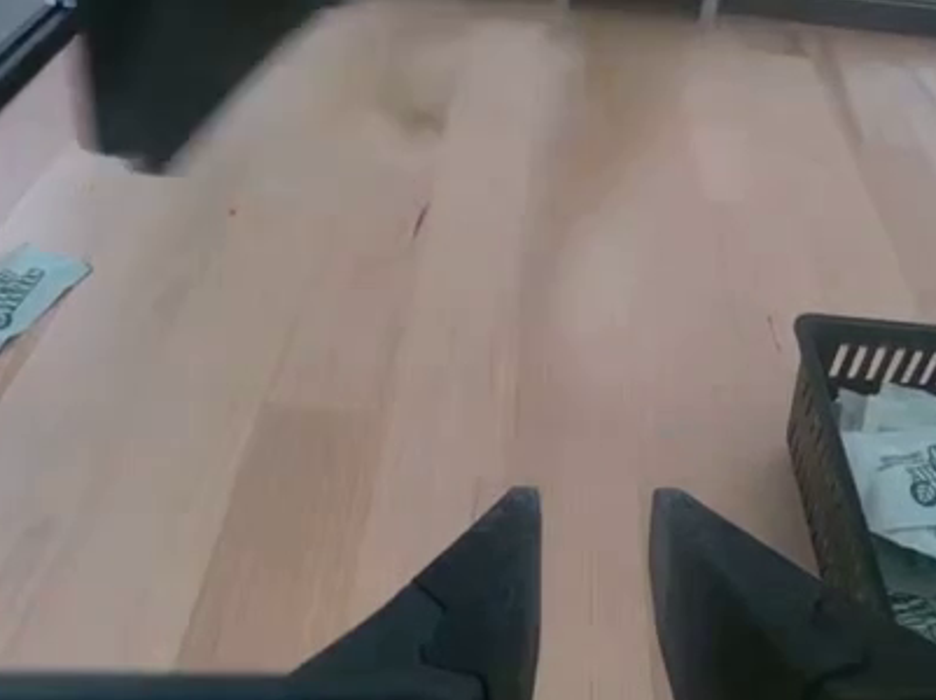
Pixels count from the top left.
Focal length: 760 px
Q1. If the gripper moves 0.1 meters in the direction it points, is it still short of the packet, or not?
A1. Yes

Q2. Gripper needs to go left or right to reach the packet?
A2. Left

